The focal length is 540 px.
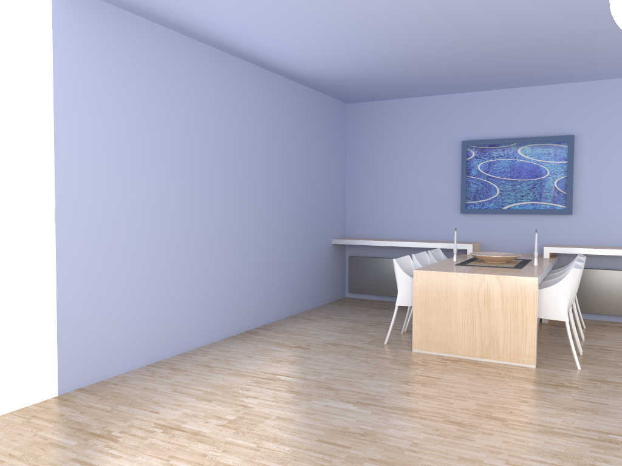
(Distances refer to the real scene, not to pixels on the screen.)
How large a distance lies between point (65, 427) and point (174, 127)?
244cm

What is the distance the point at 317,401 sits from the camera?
348 cm

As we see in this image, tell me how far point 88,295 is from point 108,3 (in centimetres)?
207

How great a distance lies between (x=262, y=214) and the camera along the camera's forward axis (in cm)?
566

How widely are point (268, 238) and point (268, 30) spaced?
220 centimetres

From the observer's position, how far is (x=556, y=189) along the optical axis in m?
6.19

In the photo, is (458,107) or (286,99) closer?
(286,99)

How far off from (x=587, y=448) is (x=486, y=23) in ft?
10.2

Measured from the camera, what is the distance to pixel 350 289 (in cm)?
746

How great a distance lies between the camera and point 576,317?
5.16 metres

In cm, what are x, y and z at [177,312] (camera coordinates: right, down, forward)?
(-113, 67, 455)

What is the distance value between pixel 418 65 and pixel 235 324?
3182 millimetres

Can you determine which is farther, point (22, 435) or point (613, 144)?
point (613, 144)

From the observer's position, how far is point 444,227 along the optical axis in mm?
6886

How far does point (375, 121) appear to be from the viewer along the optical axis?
7270 mm

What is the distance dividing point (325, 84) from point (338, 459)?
4624 millimetres

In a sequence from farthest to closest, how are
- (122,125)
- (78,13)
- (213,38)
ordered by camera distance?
(213,38)
(122,125)
(78,13)

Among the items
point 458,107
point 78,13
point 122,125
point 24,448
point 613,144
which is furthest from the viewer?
point 458,107

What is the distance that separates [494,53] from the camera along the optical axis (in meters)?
4.99

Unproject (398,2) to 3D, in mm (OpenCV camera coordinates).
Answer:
(617, -1620, 3786)

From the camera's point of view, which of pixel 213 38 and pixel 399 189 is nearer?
pixel 213 38

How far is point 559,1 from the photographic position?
374 cm

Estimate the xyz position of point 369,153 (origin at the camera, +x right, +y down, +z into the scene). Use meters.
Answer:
(0.79, -1.09, 7.33)
